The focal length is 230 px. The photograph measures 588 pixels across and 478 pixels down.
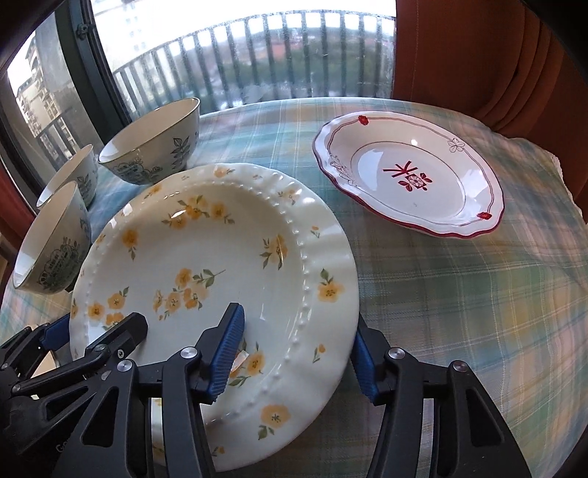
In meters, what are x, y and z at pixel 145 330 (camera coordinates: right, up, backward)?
(-0.097, -0.052, -0.120)

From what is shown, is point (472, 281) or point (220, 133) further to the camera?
point (220, 133)

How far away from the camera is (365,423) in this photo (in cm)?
9.0

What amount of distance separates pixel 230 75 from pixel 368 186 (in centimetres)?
192.1

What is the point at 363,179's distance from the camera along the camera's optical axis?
179mm

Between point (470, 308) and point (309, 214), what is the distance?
12.6cm

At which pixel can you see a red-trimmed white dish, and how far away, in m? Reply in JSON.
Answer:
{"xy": [408, 180], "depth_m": 0.174}

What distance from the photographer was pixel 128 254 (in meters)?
0.14

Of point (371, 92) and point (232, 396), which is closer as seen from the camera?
point (232, 396)

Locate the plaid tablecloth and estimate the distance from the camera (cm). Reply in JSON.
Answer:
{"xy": [459, 313], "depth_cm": 11.4}

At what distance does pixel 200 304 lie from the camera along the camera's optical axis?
0.13 metres

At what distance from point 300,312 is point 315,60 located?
188.2 centimetres

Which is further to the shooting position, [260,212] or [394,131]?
[394,131]

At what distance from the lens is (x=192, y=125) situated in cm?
17.4

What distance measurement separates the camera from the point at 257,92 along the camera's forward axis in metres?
1.53

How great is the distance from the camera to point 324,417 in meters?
0.10

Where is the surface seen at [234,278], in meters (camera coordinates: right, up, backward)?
(-0.036, -0.016, -0.137)

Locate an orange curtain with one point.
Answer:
(478, 55)

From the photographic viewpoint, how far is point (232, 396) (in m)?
0.09

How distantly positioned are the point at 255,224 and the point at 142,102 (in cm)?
244.4
